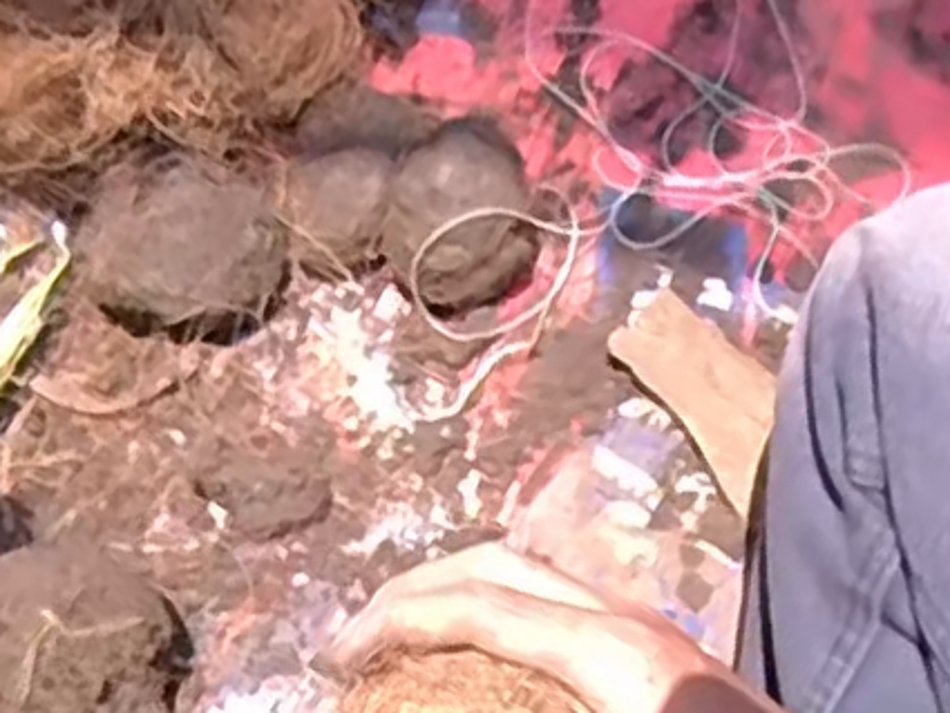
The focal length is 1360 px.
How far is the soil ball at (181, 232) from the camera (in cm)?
63.5
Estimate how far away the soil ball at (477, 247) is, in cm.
64.1
